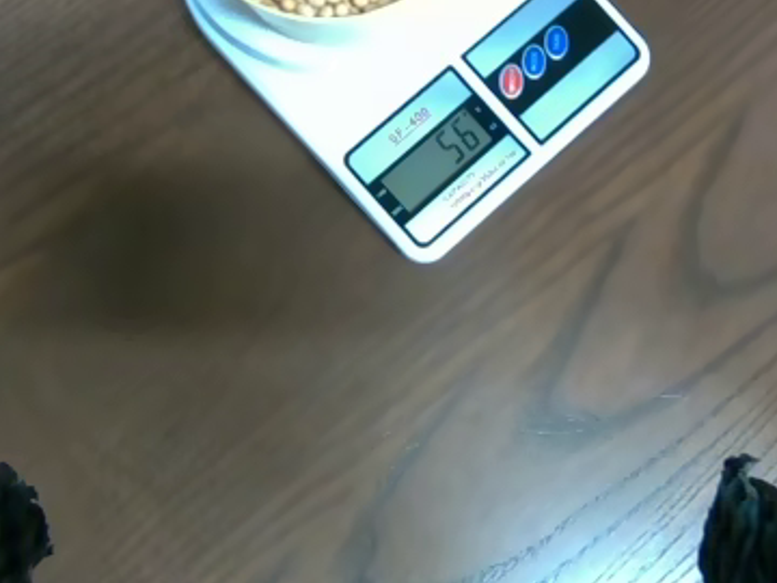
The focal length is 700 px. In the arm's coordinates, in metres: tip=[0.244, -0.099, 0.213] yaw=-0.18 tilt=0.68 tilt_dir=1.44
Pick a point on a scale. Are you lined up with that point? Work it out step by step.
Scale: pixel (437, 106)
Where the gripper would land if it went straight down: (391, 454)
Gap right in the image ≈ 0.021 m
Gap up in the image ≈ 0.155 m
Image right, in the arm's axes = (cos(yaw), sin(yaw)) = (cos(-0.18), sin(-0.18)) = (0.984, -0.179)
Image up, in the arm's axes = (-sin(yaw), cos(yaw)) = (0.179, 0.984)
Move = gap right · image right + gap up · image up = 0.021 · (0.984, -0.179) + 0.155 · (0.179, 0.984) = (0.048, 0.149) m
Target = tip + move = (0.244, -0.099) + (0.048, 0.149) = (0.292, 0.050) m
Distance to move = √(0.048² + 0.149²) = 0.157 m
Lined up (within 0.02 m)? 0.157 ≥ 0.02, so no
